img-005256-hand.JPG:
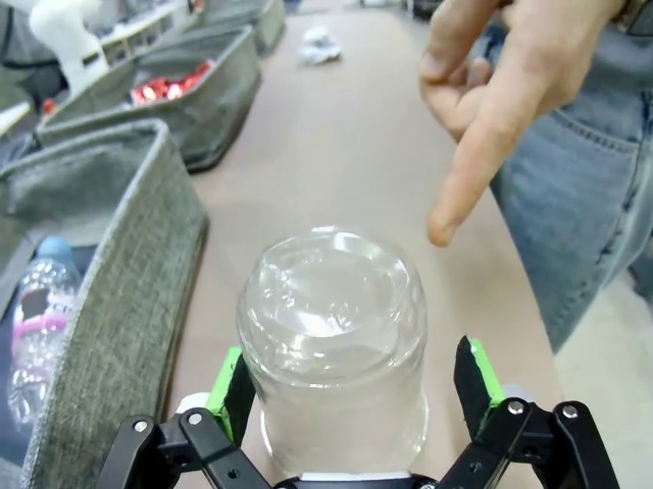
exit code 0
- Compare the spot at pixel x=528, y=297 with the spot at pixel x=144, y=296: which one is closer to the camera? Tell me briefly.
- the spot at pixel x=144, y=296
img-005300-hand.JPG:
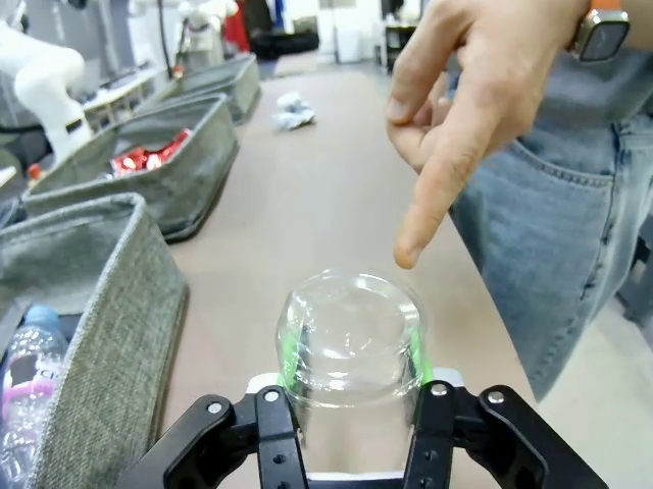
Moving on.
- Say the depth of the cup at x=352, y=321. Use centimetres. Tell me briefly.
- Roughly 13.8 centimetres from the viewpoint.
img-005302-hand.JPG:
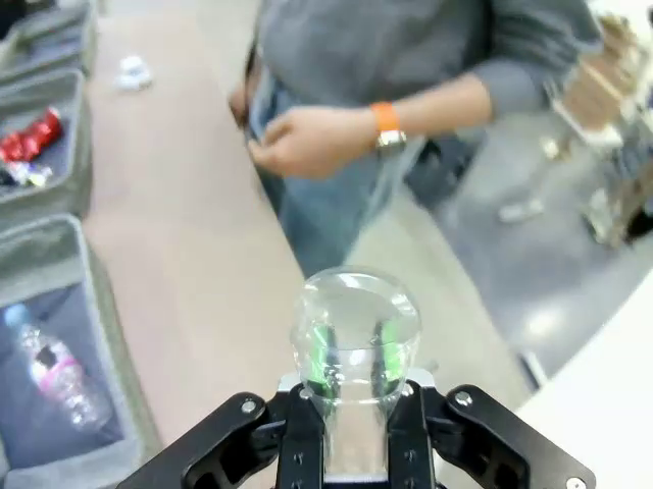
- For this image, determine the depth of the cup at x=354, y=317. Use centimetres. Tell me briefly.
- 12.5 centimetres.
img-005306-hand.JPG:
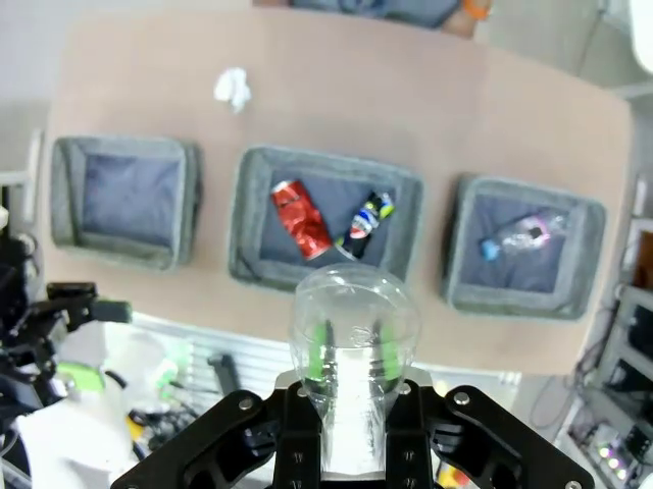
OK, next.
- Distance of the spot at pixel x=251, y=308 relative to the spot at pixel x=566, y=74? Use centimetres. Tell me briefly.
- Straight line: 74.9 centimetres.
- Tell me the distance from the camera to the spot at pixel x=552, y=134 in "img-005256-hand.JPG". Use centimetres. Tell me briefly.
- Somewhere near 31.1 centimetres.
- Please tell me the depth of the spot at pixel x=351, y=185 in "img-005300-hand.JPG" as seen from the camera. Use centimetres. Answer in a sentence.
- I'd say 41.7 centimetres.
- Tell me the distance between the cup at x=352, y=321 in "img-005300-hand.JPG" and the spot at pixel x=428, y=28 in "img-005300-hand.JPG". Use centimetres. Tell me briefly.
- 13.8 centimetres or so.
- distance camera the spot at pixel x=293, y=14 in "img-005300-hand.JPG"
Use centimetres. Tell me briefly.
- Depth: 532.3 centimetres.
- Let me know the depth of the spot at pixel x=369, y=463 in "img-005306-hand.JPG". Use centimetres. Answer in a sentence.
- That's 9.6 centimetres.
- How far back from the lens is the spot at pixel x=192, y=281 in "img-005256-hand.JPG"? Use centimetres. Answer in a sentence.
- The camera is 25.8 centimetres from the spot at pixel x=192, y=281 in "img-005256-hand.JPG".
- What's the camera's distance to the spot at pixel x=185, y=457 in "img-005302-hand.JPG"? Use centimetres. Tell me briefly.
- About 8.9 centimetres from the camera.
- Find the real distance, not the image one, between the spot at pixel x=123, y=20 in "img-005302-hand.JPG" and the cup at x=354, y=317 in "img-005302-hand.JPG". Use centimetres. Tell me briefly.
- Roughly 104.8 centimetres in a straight line.
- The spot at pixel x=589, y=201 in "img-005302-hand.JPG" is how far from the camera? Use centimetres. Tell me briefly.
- 251.9 centimetres from the camera.
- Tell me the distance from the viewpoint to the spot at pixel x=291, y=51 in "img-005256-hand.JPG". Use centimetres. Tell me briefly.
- Depth: 62.2 centimetres.
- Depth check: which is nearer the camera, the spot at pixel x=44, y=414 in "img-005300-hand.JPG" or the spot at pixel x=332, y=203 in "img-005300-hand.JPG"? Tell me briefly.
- Going with the spot at pixel x=44, y=414 in "img-005300-hand.JPG".
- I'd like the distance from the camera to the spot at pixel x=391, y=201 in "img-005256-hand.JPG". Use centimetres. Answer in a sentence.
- I'd say 29.9 centimetres.
